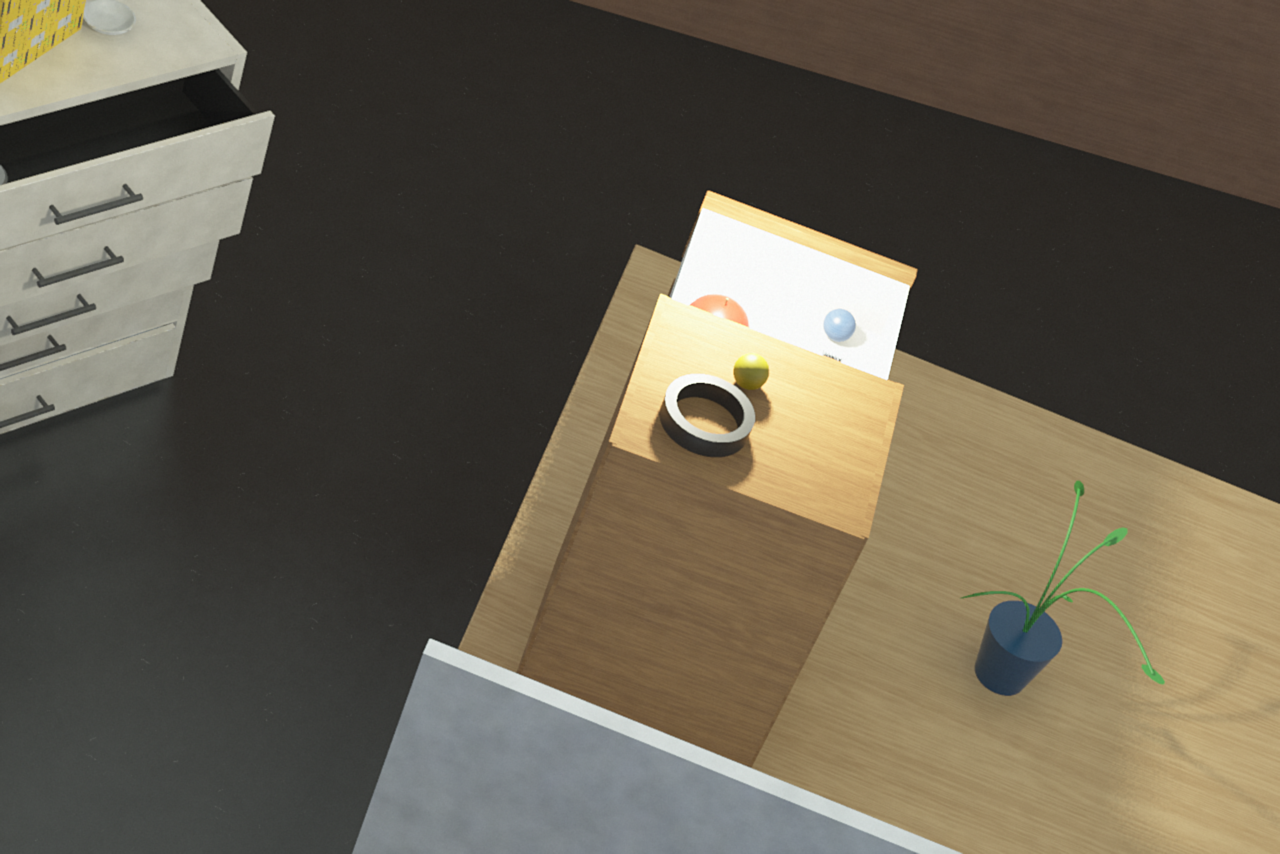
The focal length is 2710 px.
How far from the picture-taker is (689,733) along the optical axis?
3083 mm

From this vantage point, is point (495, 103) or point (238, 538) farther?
point (495, 103)

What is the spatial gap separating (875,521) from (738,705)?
55.5 cm

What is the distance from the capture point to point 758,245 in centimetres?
318.9

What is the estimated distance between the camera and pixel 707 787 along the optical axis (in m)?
2.575

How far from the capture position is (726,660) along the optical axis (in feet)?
9.816

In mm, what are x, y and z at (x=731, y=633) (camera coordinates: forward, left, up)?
(2963, -100, -226)

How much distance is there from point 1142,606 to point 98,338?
1.779m

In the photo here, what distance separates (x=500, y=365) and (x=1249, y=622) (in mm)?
1684

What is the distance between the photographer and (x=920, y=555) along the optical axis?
349.8 centimetres

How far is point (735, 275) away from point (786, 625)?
49.3cm

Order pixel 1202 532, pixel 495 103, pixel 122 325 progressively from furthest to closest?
pixel 495 103 → pixel 122 325 → pixel 1202 532

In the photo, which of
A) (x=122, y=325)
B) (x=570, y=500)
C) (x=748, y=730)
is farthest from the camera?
(x=122, y=325)

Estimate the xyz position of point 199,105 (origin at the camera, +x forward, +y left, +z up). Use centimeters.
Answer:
(420.0, 68.4, 49.9)

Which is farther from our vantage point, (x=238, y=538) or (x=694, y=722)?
(x=238, y=538)

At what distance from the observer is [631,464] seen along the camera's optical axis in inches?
111.47

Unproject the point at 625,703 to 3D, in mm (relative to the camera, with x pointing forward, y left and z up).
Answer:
(3074, 16, -314)

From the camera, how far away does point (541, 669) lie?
3.068 meters

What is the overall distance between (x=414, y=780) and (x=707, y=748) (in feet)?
1.676

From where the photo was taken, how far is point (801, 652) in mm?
2958

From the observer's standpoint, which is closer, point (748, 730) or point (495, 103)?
point (748, 730)

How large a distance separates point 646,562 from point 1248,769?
93.8 centimetres

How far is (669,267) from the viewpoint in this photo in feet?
12.327
